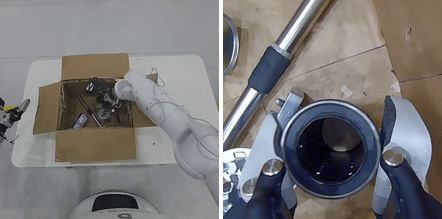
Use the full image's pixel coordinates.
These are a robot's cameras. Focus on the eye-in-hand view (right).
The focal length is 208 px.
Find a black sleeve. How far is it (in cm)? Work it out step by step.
Location: (329, 188)
Edge pixels: (313, 103), (350, 195)
Apparent size = sqrt((350 - 313)^2 + (195 - 103)^2) = 99 px
Actual size: about 5.2 cm
Distance from the camera = focal length * actual size / apparent size = 208 * 5.2 / 99 = 10.9 cm
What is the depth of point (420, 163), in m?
0.089
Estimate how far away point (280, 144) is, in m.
0.107
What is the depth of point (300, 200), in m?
0.179
